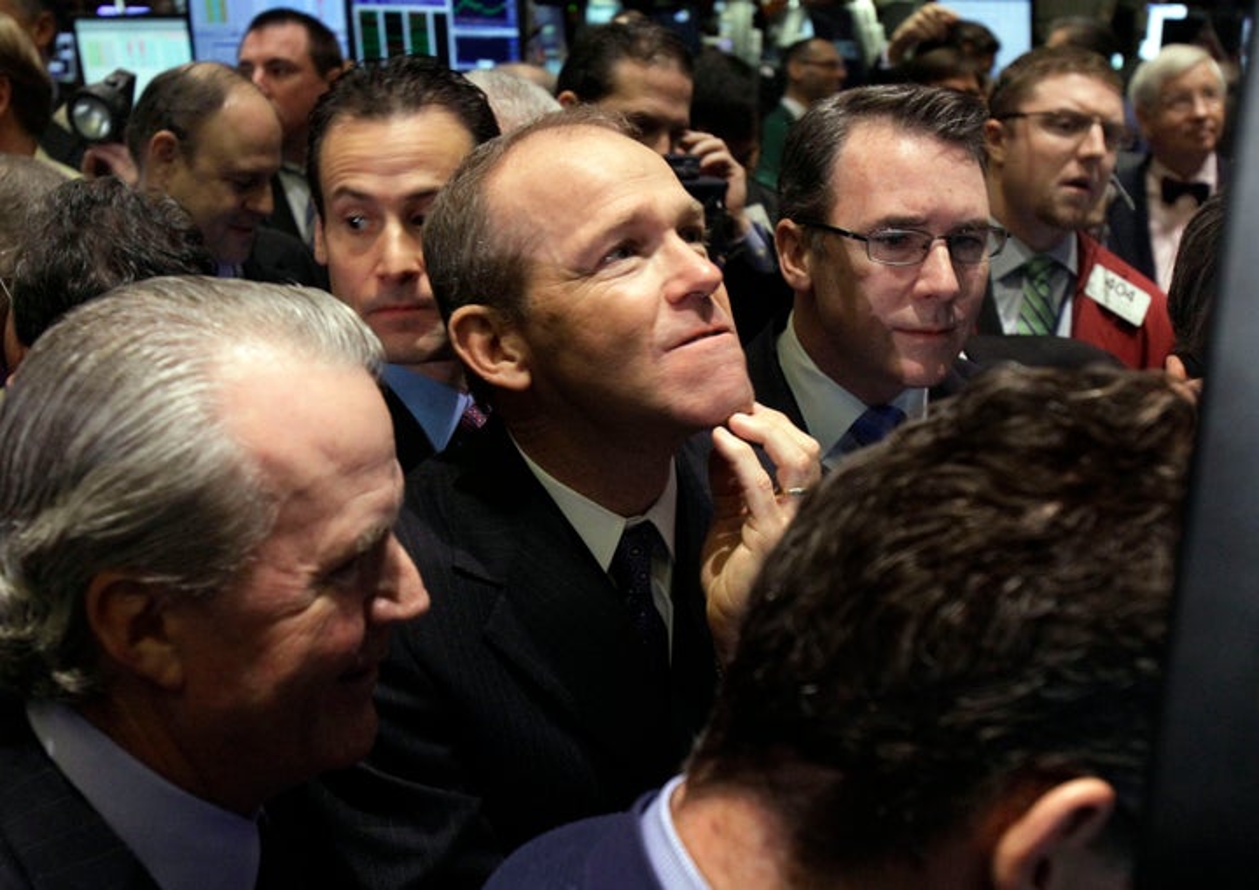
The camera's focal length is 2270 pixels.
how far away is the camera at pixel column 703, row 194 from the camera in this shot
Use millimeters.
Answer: About 2425 mm
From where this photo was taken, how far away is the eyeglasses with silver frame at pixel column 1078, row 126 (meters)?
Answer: About 2.626 m
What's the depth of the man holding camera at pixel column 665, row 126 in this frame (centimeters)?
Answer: About 267.9 cm
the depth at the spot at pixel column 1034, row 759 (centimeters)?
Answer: About 127.8 cm
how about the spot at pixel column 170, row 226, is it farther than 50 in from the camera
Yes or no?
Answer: Yes
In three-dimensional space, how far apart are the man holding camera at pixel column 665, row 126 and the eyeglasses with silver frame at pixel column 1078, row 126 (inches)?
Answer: About 18.9 in
